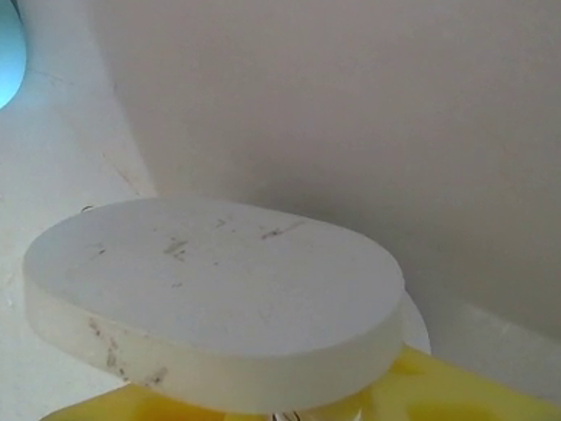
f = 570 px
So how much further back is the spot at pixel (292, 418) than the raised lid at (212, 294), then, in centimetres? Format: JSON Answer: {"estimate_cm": 2.0}
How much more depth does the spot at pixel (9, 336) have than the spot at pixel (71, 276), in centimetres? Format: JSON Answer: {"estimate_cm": 10.9}
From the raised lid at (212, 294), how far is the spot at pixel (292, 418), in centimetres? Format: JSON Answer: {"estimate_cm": 3.3}
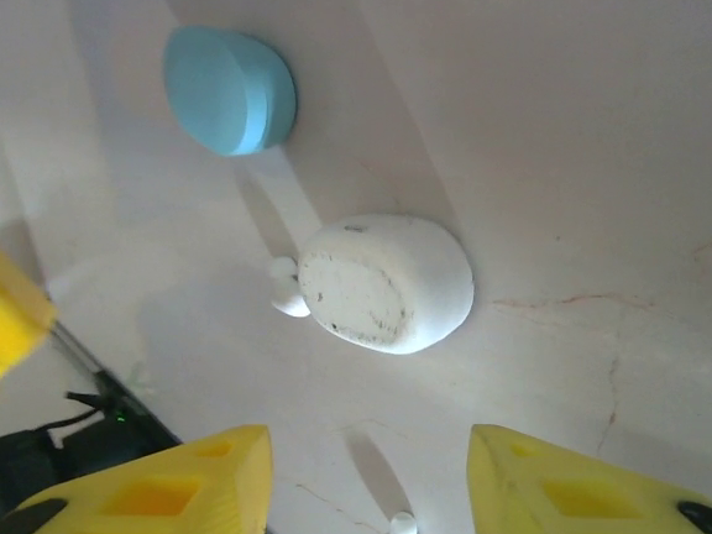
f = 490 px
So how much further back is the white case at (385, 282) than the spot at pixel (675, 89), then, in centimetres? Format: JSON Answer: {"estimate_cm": 3.5}
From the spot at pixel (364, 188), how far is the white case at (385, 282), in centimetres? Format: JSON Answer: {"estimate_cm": 4.9}
